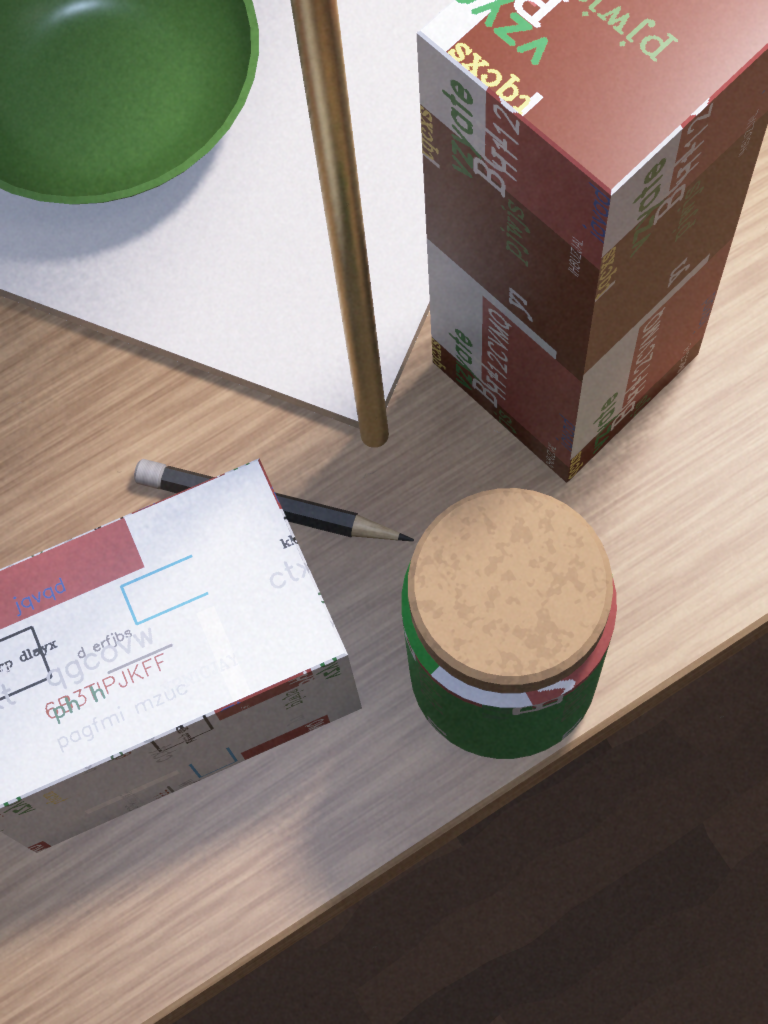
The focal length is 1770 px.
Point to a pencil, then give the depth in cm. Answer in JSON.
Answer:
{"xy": [290, 504], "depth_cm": 61.3}

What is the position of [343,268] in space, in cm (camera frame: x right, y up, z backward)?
(-1.1, 6.8, -49.4)

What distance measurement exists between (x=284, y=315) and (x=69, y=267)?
8.2 cm

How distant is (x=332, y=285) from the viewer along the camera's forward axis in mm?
640

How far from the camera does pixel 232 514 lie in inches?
21.32

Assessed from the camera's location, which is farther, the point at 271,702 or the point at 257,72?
the point at 257,72

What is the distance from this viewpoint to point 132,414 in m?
0.635

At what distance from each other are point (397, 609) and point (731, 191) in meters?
0.187

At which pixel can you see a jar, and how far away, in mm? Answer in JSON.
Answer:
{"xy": [507, 621], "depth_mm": 497}

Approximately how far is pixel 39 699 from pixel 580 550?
0.544 ft

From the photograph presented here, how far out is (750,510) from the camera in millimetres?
613

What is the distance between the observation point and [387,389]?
2.054 feet

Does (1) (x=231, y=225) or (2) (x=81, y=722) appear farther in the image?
(1) (x=231, y=225)

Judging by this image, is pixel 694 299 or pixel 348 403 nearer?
pixel 694 299

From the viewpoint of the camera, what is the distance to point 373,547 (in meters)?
0.615

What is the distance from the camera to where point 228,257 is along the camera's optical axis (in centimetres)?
64.6

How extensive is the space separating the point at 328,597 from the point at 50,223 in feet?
0.579

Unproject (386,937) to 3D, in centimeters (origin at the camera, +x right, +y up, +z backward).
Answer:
(0.2, -29.8, -123.9)

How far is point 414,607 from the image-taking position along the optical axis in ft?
1.640
